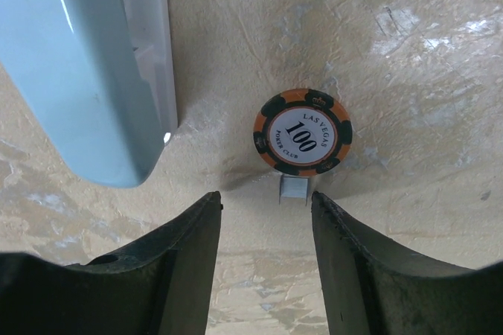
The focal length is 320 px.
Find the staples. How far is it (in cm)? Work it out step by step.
Position in the image: (295, 189)
Endpoints: (279, 188), (308, 190)
Apparent span = √((308 - 279)² + (190 - 188)²) = 29 px
Physical span ≈ 1.3 cm
Distance = focal length · physical span / apparent span = 320 · 1.3 / 29 = 14.3 cm
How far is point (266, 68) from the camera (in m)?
0.119
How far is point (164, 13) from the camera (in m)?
0.107
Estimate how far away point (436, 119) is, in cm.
12.3
